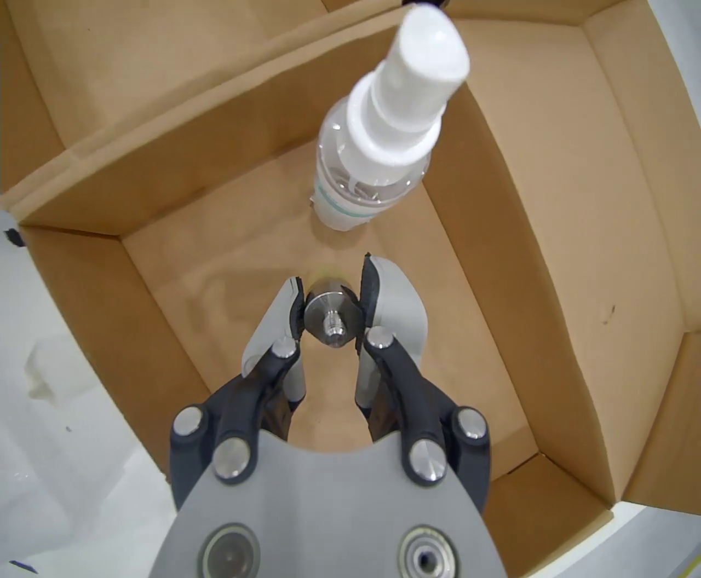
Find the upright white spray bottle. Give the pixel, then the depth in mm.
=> (383, 148), 69 mm
